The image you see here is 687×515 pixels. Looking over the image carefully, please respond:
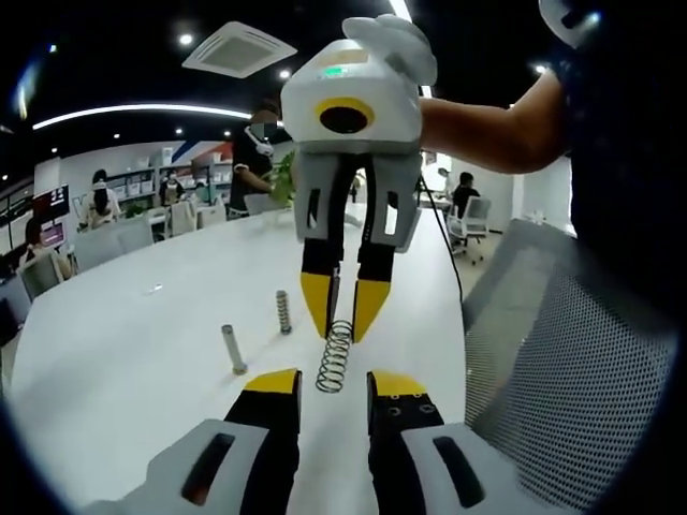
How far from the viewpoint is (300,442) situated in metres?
0.139

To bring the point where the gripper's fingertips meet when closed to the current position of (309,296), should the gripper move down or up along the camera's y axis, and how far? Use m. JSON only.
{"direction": "up", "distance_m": 0.039}

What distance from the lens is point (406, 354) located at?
0.786 ft

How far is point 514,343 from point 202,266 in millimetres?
668

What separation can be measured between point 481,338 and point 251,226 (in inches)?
41.05

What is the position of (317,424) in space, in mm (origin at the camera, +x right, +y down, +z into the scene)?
(-19, 132, 157)

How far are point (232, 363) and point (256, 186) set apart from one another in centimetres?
138.2

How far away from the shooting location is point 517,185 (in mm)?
3481

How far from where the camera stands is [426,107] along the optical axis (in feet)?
0.616

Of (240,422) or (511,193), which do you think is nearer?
(240,422)

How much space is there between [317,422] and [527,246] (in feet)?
1.111

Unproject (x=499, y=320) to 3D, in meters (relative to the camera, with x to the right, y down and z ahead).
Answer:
(0.224, 0.075, 0.256)

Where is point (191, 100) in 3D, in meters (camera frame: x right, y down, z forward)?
(-2.635, -2.966, 2.550)

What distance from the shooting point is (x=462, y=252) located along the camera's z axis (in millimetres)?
3211

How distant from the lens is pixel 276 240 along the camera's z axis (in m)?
0.762

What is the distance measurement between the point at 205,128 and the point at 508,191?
695.0cm

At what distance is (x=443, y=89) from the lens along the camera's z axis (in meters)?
3.014

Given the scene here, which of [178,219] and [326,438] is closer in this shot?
[326,438]

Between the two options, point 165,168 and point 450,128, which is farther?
point 165,168

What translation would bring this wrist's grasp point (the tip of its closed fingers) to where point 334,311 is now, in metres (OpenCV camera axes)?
(-0.008, -0.026, 0.047)

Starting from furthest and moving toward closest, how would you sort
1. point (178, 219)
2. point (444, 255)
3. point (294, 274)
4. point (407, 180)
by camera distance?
point (178, 219)
point (444, 255)
point (294, 274)
point (407, 180)

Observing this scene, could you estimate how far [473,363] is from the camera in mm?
247

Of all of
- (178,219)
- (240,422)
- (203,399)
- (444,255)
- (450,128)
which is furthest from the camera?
(178,219)

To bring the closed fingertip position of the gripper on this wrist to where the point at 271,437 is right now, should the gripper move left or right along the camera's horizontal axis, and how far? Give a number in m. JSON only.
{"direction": "left", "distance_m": 0.025}

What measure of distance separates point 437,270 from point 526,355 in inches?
12.48

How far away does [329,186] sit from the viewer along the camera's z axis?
0.143 metres

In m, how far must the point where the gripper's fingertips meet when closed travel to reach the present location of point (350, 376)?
0.110
